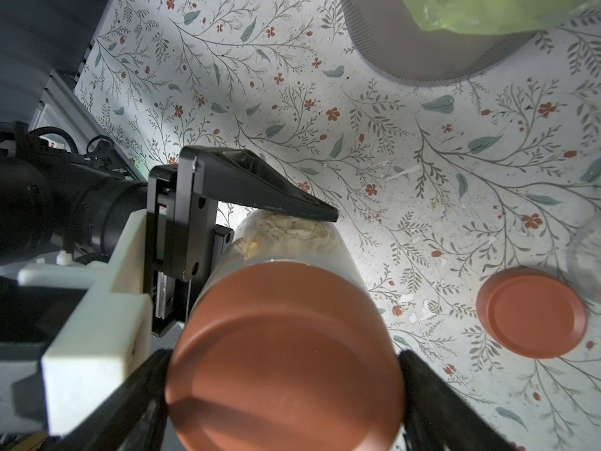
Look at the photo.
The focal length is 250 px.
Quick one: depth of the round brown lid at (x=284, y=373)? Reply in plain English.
The depth is 7.9 centimetres.
